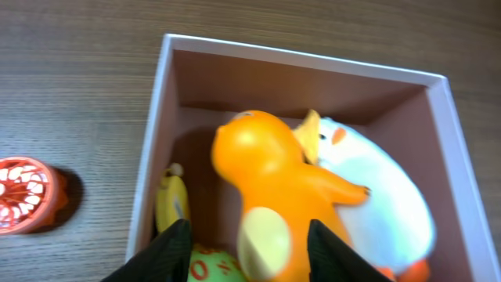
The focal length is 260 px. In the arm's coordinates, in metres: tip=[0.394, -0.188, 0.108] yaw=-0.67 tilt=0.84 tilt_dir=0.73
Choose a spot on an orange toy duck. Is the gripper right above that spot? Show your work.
Orange toy duck: at (291, 190)
Where the gripper would land: (221, 235)
Gap right in the image ≈ 0.036 m
Gap up in the image ≈ 0.024 m
Image right, in the arm's axes = (cos(yaw), sin(yaw)) = (cos(-0.67), sin(-0.67)) = (0.784, -0.621)
Image up, in the arm's axes = (-sin(yaw), cos(yaw)) = (0.621, 0.784)
Move = gap right * image right + gap up * image up = 0.036 * (0.784, -0.621) + 0.024 * (0.621, 0.784) = (0.043, -0.004) m
Target = tip + move = (0.394, -0.188) + (0.043, -0.004) = (0.437, -0.192) m
Distance to move = sqrt(0.043^2 + (-0.004)^2) = 0.043 m
Lined up (within 0.02 m)? 0.043 >= 0.02, so no
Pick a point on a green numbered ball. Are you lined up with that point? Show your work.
Green numbered ball: at (214, 266)
Where the gripper would land: (221, 235)
Gap right in the image ≈ -0.008 m
Gap up in the image ≈ -0.019 m
Image right, in the arm's axes = (cos(yaw), sin(yaw)) = (cos(-0.67), sin(-0.67)) = (0.784, -0.621)
Image up, in the arm's axes = (-sin(yaw), cos(yaw)) = (0.621, 0.784)
Move = gap right * image right + gap up * image up = -0.008 * (0.784, -0.621) + (-0.019) * (0.621, 0.784) = (-0.018, -0.010) m
Target = tip + move = (0.394, -0.188) + (-0.018, -0.010) = (0.376, -0.198) m
Distance to move = sqrt((-0.018)^2 + (-0.010)^2) = 0.021 m
Lined up (within 0.02 m)? 0.021 >= 0.02, so no
